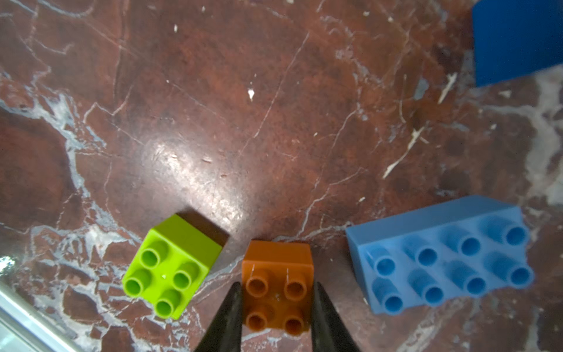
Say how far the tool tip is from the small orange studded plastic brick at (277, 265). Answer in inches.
0.7
